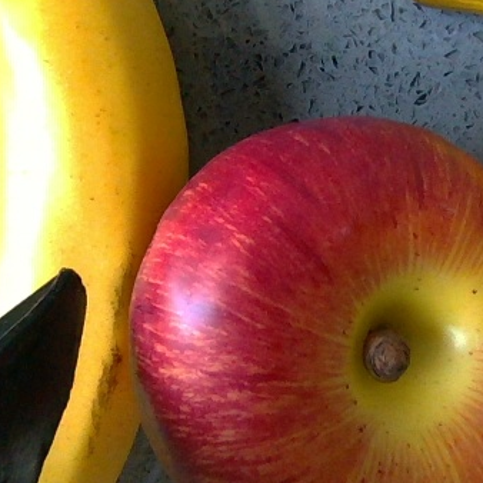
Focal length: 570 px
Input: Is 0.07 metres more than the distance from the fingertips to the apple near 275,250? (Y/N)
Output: Y.
